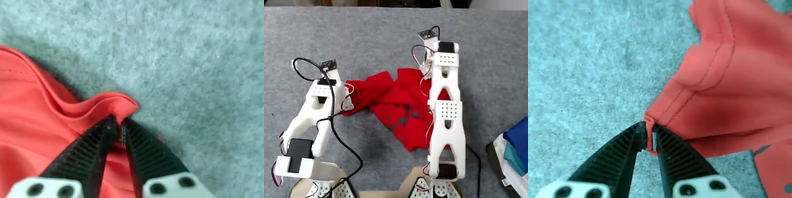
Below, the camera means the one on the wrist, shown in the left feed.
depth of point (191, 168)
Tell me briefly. I'd say 13.1 cm.
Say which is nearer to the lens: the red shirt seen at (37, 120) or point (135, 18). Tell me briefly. Point (135, 18), it seems.
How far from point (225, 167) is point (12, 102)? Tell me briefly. The distance is about 14.7 cm.
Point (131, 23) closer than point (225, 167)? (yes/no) Yes
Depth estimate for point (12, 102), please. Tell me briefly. I'd say 12.0 cm.
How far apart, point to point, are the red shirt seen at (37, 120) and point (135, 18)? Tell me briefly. ~8.9 cm
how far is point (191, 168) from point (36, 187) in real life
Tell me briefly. That's roughly 9.8 cm.
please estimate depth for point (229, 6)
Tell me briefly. That's 8.5 cm.
